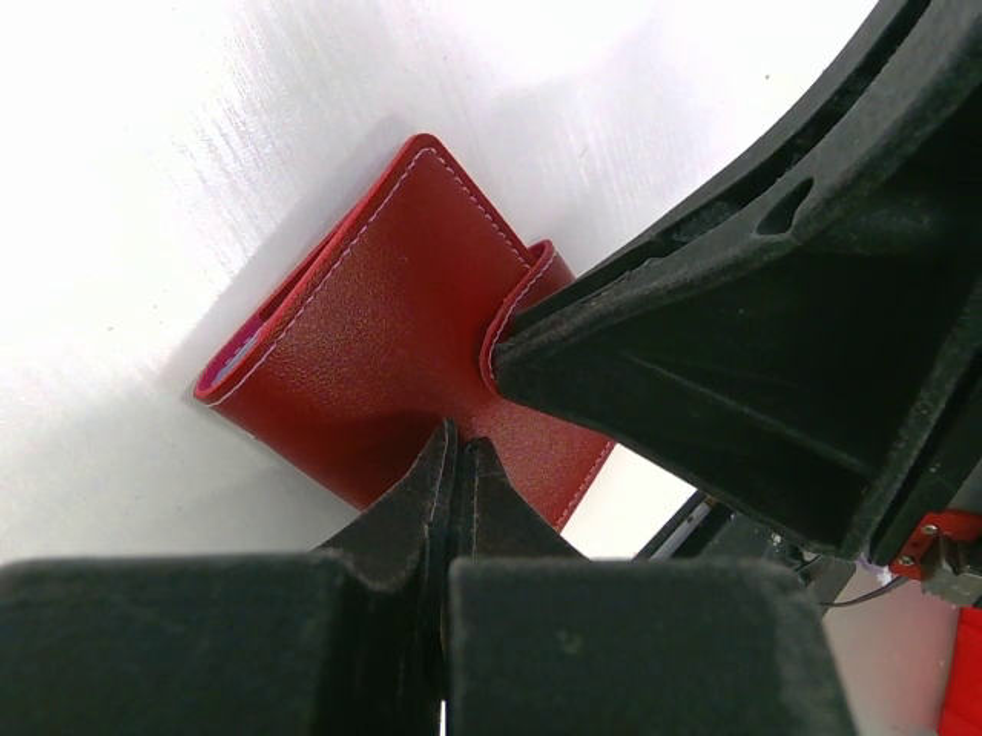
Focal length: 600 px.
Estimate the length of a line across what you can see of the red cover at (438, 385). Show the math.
Real size ≈ 8.0 cm
Endpoints: (341, 494), (556, 254)
Size in pixels = √((556 - 341)² + (494 - 254)²) = 322 px
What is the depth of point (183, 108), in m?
0.113
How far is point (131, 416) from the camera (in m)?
0.118
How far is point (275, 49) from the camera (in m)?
0.120
